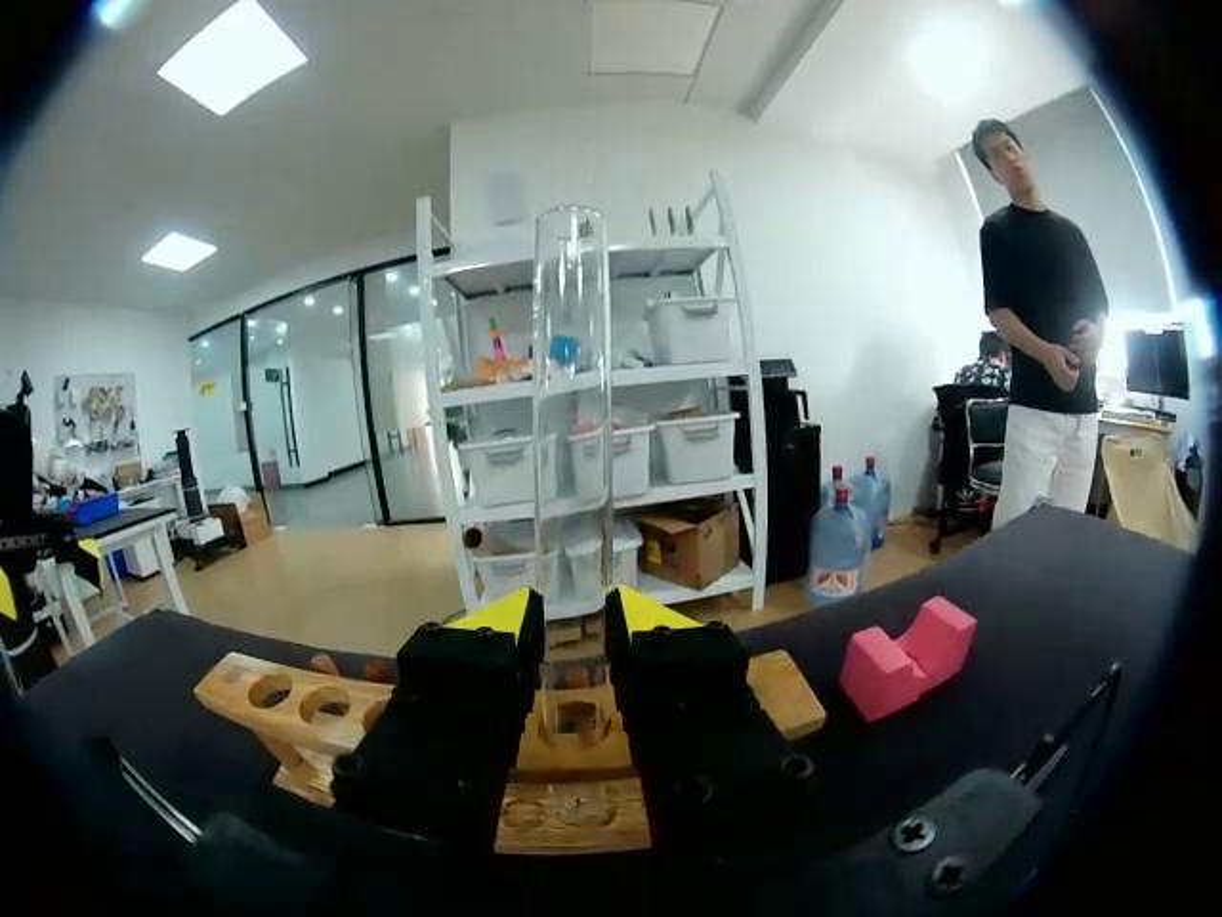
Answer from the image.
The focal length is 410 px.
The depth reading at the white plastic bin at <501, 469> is 134.3 cm.
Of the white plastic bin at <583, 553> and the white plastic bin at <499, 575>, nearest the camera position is the white plastic bin at <583, 553>.
